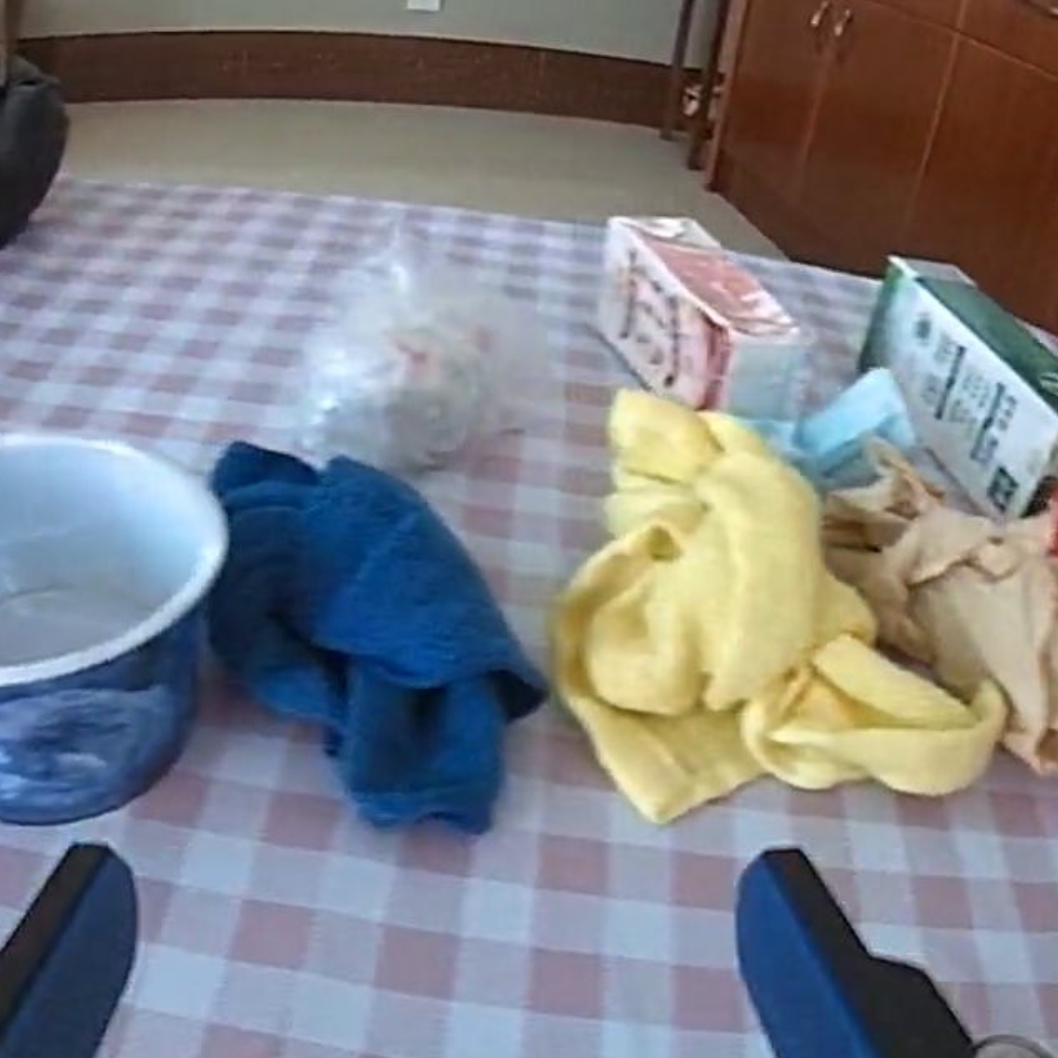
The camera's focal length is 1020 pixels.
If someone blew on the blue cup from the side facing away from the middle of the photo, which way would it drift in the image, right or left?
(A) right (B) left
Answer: (A)
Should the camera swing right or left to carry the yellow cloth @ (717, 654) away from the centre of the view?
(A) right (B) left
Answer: (B)
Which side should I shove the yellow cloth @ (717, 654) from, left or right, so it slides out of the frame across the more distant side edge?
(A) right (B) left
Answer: (A)
